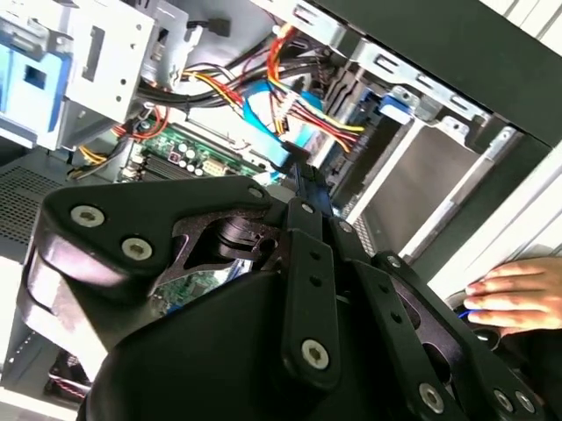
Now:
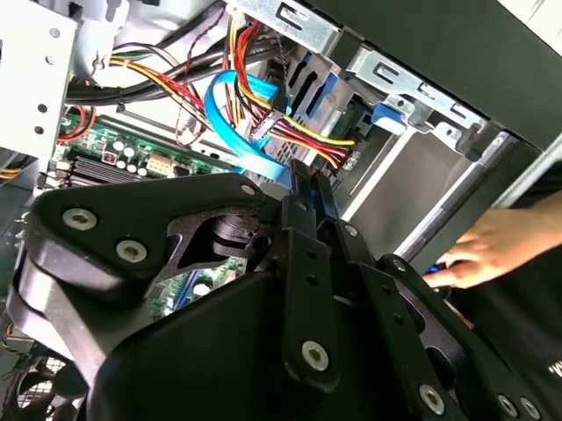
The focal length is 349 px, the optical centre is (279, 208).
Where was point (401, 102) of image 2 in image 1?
[406, 94]
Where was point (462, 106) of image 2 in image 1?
[462, 98]
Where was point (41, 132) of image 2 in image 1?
[120, 100]
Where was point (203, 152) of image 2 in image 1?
[252, 161]
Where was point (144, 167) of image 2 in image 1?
[201, 168]
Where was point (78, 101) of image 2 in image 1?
[152, 99]
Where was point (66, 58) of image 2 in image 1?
[143, 45]
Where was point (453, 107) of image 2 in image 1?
[452, 98]
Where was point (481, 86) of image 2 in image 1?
[476, 78]
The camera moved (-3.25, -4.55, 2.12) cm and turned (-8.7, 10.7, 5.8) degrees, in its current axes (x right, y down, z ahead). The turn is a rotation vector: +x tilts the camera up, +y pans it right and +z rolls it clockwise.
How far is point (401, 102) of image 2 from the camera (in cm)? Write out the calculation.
In image 1: (406, 94)
Lens distortion: small
Without the rotation = (406, 94) rotated by (8.7, -10.7, -5.8) degrees = (327, 29)
Parallax in x = 327 - 401 = -74 px
Pixels from centre = 327 - 279 = 48 px
Depth = (focal length × move right - pixels from centre × move ahead) / parallax = (349 × (-3.25) - 48 × 2.12) / (-74) = (-1134.25 - 101.76) / (-74) = -1236.01 / (-74) = 16.7 cm
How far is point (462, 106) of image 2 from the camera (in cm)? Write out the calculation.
In image 1: (462, 98)
Lens distortion: small
Without the rotation = (462, 98) rotated by (8.7, -10.7, -5.8) degrees = (380, 32)
Parallax in x = 380 - 462 = -82 px
Pixels from centre = 380 - 279 = 101 px
Depth = (focal length × move right - pixels from centre × move ahead) / parallax = (349 × (-3.25) - 101 × 2.12) / (-82) = (-1134.25 - 214.12) / (-82) = -1348.37 / (-82) = 16.4 cm
